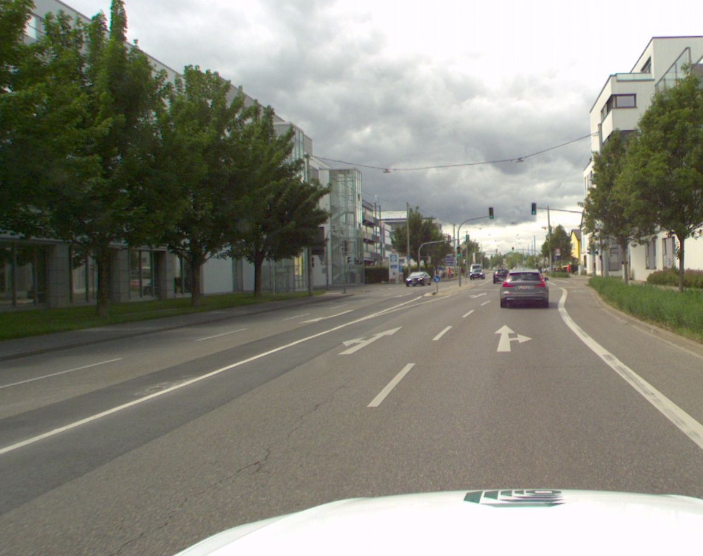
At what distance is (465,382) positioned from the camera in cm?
795

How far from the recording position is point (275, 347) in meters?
13.1

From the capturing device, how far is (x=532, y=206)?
147ft

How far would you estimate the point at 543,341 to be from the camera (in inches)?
456

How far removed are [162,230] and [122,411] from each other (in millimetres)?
19472

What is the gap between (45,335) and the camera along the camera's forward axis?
20285 millimetres

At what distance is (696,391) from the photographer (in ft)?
21.1

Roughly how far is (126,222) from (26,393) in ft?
47.0

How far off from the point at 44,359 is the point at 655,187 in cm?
1533

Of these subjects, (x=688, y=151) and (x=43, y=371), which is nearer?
(x=43, y=371)

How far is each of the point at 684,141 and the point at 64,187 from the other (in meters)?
18.6

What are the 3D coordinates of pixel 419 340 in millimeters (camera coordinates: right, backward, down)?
(1519, -12882, 1318)

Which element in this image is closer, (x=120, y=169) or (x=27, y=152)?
(x=27, y=152)

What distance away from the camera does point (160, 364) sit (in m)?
12.1

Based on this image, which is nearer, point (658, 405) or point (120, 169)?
point (658, 405)

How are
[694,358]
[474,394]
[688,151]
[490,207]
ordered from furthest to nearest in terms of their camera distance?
[490,207], [688,151], [694,358], [474,394]

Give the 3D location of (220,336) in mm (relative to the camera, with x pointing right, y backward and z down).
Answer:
(-3188, -17066, 1520)

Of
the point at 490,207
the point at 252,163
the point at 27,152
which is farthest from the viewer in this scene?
the point at 490,207

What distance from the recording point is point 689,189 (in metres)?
15.0

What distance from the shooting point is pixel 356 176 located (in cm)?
7507

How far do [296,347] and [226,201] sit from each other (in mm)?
22028

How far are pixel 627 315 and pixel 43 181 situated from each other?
1718 centimetres

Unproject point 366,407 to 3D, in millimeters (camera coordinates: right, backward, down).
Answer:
(232, -6819, 1415)
